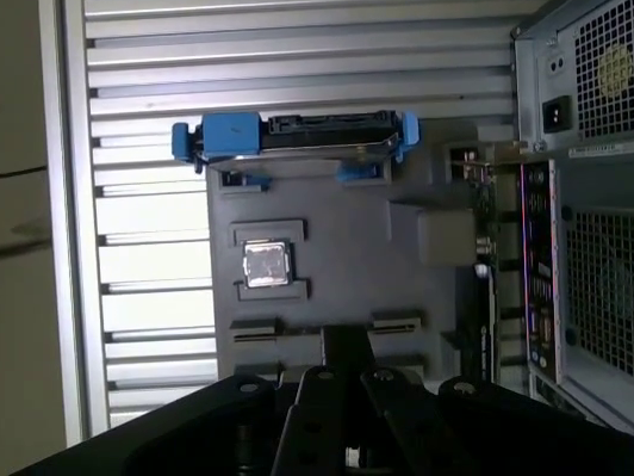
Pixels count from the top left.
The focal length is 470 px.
What's the square silver processor chip seen at (x=266, y=258)'s width (millimeters)? Answer: 36mm
